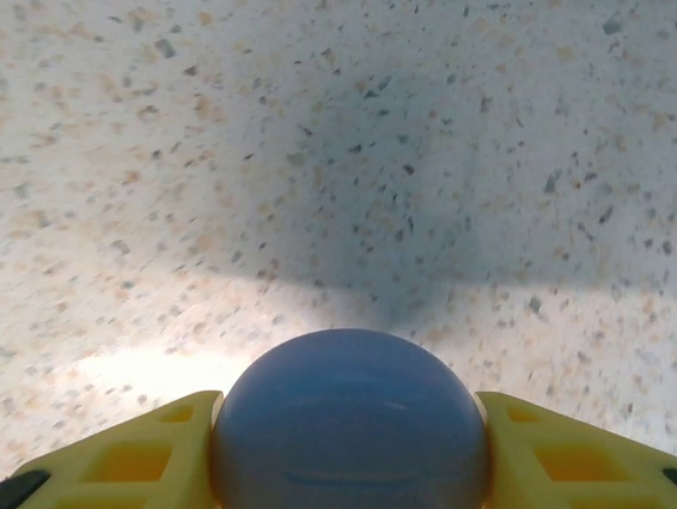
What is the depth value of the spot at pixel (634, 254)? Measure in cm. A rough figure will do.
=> 12 centimeters
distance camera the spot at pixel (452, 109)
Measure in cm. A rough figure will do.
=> 11 centimeters
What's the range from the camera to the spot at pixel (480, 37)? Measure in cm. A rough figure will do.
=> 10 centimeters
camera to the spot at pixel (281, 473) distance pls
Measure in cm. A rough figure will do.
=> 8 centimeters
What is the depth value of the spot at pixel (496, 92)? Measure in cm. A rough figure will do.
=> 11 centimeters
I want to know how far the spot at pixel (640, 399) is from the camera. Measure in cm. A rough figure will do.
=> 13 centimeters
